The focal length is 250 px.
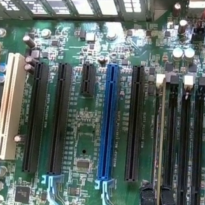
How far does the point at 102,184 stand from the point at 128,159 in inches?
1.06

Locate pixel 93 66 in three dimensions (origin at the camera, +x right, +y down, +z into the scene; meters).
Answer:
(-0.007, -0.030, 0.211)

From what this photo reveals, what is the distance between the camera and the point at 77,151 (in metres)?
0.204

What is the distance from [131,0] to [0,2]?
0.107 m

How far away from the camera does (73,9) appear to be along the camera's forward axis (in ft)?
0.712

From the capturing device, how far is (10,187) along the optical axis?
20.9 centimetres

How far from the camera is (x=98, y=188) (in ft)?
0.584

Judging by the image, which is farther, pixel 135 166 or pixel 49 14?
pixel 49 14

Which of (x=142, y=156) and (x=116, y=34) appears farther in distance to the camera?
(x=116, y=34)

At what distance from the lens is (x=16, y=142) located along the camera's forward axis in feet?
0.684

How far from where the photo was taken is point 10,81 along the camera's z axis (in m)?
0.213

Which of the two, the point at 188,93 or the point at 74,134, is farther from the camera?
the point at 74,134

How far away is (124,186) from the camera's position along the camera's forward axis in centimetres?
18.8

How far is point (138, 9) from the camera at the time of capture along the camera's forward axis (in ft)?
0.658

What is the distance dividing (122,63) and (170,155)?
8.5cm

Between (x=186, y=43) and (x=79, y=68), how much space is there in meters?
0.091

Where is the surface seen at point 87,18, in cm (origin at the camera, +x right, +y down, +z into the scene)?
(-1.2, -7.2, 22.8)
